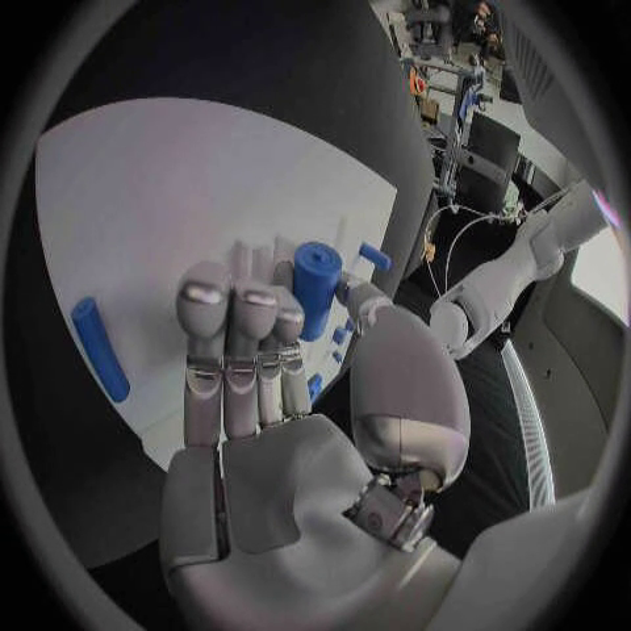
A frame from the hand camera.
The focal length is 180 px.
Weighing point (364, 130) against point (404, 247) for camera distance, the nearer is point (364, 130).
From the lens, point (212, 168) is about 3 inches away.
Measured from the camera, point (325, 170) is 5 inches away.
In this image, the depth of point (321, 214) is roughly 6 inches.
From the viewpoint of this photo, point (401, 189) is 11 inches away.
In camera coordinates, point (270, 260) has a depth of 5 inches.
